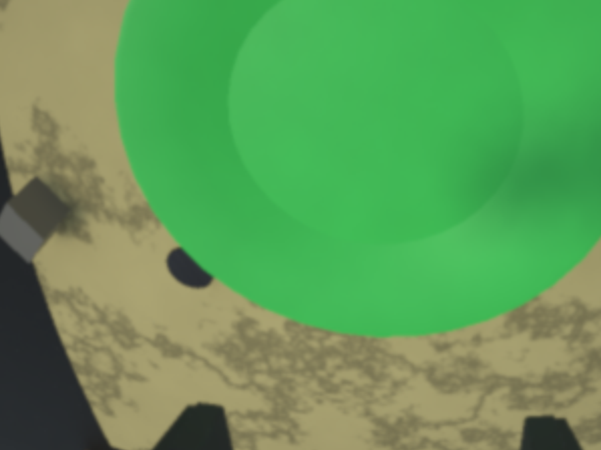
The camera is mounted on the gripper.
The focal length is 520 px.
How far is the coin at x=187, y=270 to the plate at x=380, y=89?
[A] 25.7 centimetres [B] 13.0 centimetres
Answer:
B
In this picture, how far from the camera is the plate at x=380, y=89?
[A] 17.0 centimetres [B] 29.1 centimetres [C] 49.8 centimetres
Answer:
A
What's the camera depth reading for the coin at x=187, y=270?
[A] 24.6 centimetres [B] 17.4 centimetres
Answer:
A
